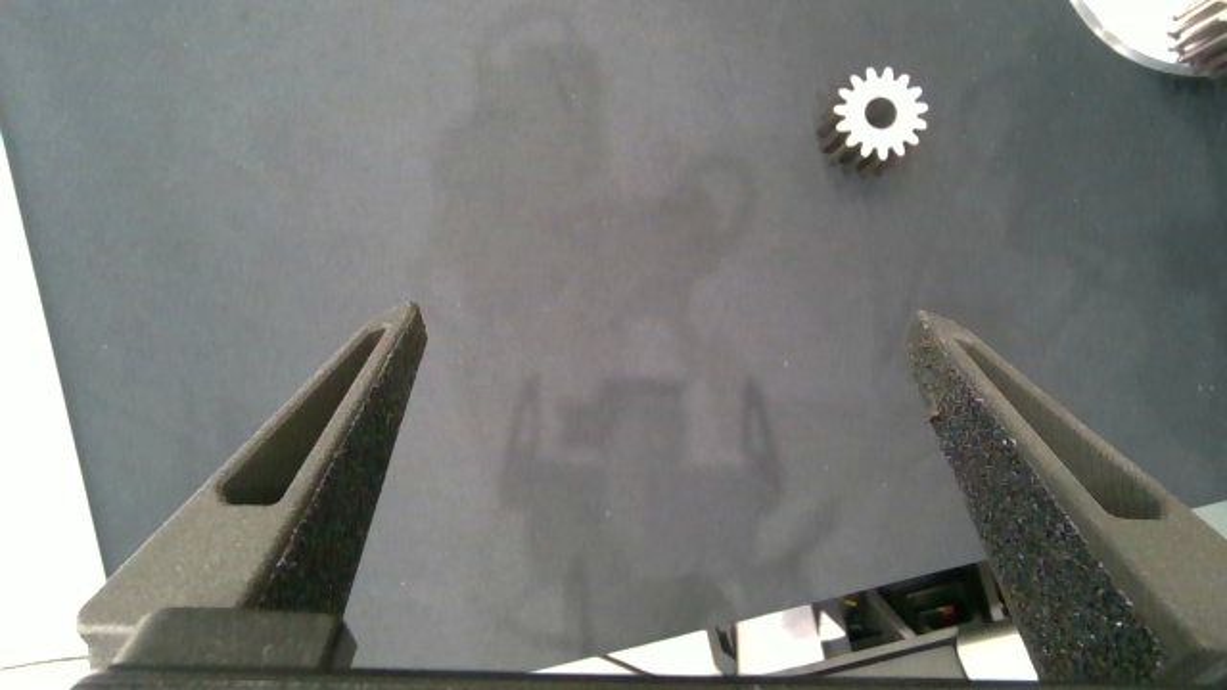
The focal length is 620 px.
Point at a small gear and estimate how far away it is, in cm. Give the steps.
Location: (871, 123)
Edge pixels: (851, 165), (901, 75)
Span in the image = √((901 − 851)² + (165 − 75)²) = 103 px
Real span ≈ 4.5 cm
Distance from the camera = focal length × real span / span in the image = 620 × 4.5 / 103 = 27.1 cm
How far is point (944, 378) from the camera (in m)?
0.11
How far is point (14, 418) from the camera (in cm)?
30.2
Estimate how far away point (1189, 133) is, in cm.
30.8
